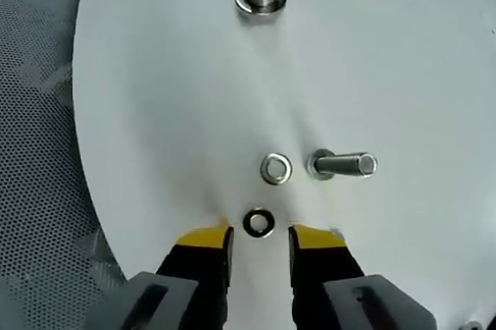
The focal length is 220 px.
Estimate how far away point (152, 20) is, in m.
0.14
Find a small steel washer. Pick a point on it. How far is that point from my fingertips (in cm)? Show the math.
Where the fingertips would meet: pixel (270, 221), depth ≈ 12.8 cm
Small steel washer: pixel (273, 158), depth ≈ 12.7 cm
Ahead = object depth − fingertip depth = 12.7 − 12.8 = -0.1 cm
Right of the fingertips ≈ 0.1 cm
Down from the fingertips ≈ -4.1 cm
Distance = √(ahead² + right² + down²) = √((-0.1)² + 0.1² + (-4.1)²) = 4.1 cm
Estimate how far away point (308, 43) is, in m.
0.14
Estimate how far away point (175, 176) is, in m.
0.12
